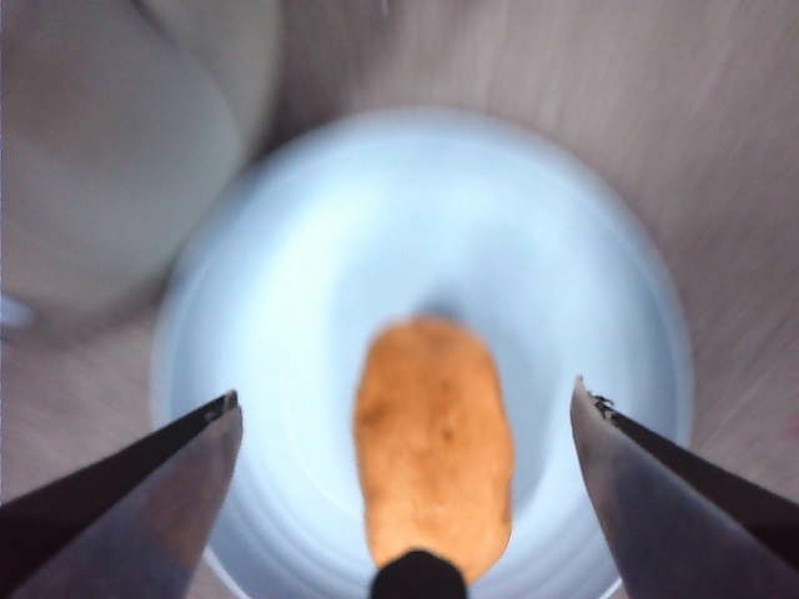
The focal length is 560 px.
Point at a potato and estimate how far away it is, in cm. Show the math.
Pixel: (433, 451)
Opposite edges: (356, 457), (513, 443)
Span in pixels = sqrt((513 - 356)^2 + (457 - 443)^2) = 158 px
Actual span ≈ 5.1 cm
Distance from the camera = focal length * actual span / span in pixels = 560 * 5.1 / 158 = 18.1 cm
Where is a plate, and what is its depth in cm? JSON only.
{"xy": [313, 313], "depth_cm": 23.6}
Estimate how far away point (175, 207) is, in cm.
20.4
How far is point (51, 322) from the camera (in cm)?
20.8
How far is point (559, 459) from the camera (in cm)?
22.6
